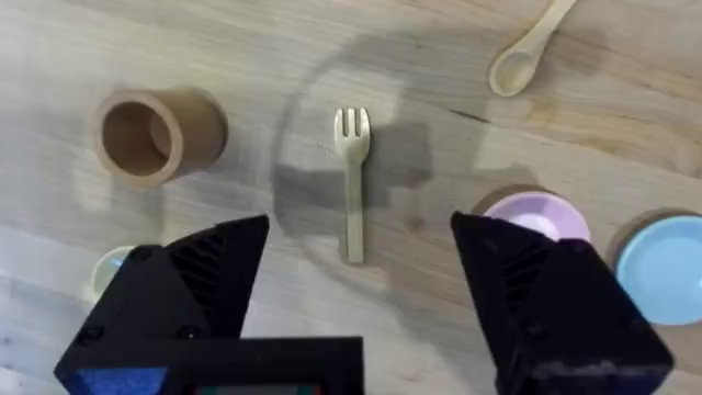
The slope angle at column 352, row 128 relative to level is 4 deg.
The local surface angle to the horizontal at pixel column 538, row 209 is 19 deg.
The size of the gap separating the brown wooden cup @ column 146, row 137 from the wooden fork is 7.8 cm.
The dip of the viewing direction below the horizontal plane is 75 deg.
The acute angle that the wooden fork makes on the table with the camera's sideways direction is 89 deg.
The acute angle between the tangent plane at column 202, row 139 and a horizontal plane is 89 deg.
